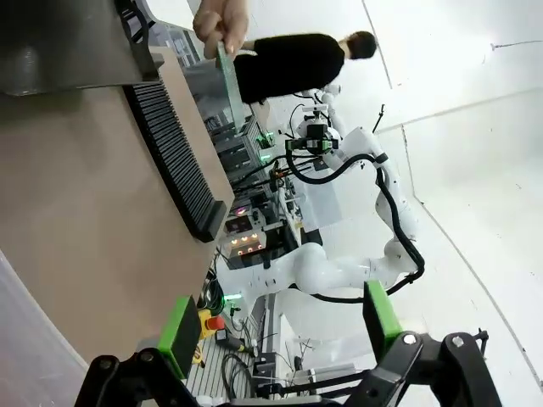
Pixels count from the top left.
Question: I want to know how far the surface at <423, 82> is from the camera.
Answer: ~3.91 m

Question: Where along the depth axis is the surface at <242, 356>, counting from the camera?
Answer: ~1.06 m

Question: Looking at this photo, what's the depth of the surface at <361, 78>?
Answer: ~4.00 m

Question: what is distance of the surface at <407, 292> to the camera
Answer: ~3.25 m

Question: What is the distance between the surface at <407, 292> and the surface at <242, 356>, measured point to point?
Answer: ~2.80 m

Question: Could you check if the surface at <481, 133> is closer to the camera than 8.1 m? True or false?
Answer: true

Question: Looking at this photo, what's the depth of the surface at <154, 233>?
Answer: ~0.58 m

